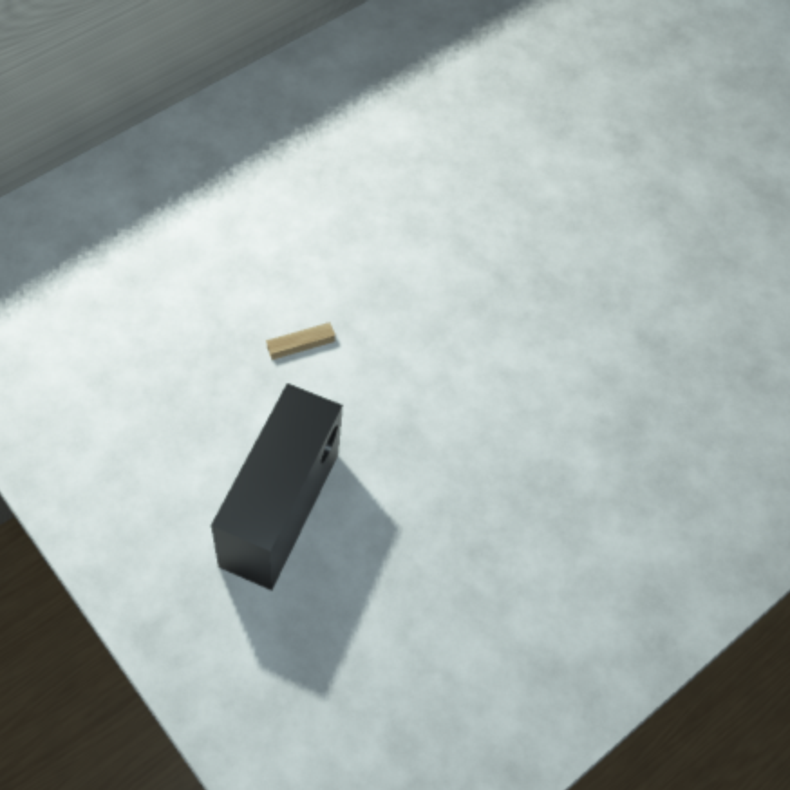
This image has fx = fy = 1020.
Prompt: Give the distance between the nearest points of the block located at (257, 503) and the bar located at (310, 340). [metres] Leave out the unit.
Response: 0.099

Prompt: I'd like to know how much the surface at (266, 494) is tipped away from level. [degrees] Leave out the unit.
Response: 0

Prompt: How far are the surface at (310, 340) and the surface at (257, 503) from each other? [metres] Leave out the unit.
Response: 0.272

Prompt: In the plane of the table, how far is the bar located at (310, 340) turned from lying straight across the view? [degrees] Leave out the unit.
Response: 22

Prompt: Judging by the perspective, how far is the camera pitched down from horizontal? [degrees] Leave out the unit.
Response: 59

